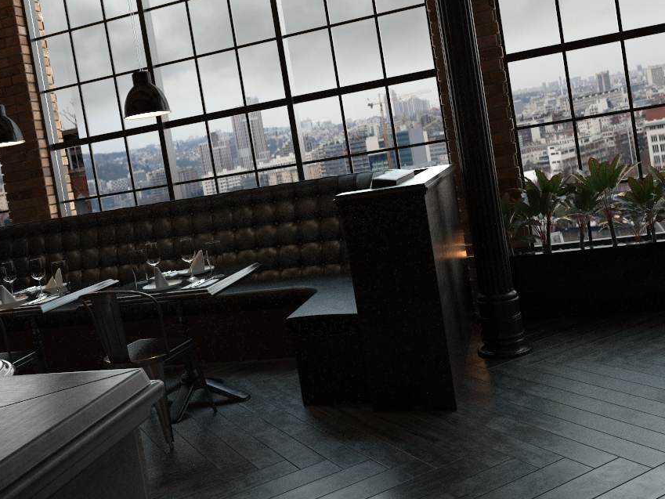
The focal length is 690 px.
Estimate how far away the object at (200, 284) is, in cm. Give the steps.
Edge pixels: (181, 288), (217, 281)
True span ≈ 21.1 cm
Span in the image = √((217 - 181)² + (288 - 281)²) = 37 px
Distance = focal length × true span / span in the image = 690 × 21.1 / 37 = 393.5 cm
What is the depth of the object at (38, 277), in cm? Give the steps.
Edge pixels: (33, 258), (40, 293)
True span ≈ 23.7 cm
Span in the image = √((40 - 33)² + (293 - 258)²) = 36 px
Distance = focal length × true span / span in the image = 690 × 23.7 / 36 = 454.2 cm
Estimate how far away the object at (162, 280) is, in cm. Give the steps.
Edge pixels: (153, 268), (181, 282)
True span ≈ 18.3 cm
Span in the image = √((181 - 153)² + (282 - 268)²) = 31 px
Distance = focal length × true span / span in the image = 690 × 18.3 / 31 = 407.3 cm
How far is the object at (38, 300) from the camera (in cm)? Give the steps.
Edge pixels: (21, 306), (58, 294)
True span ≈ 24.4 cm
Span in the image = √((58 - 21)² + (306 - 294)²) = 39 px
Distance = focal length × true span / span in the image = 690 × 24.4 / 39 = 431.7 cm
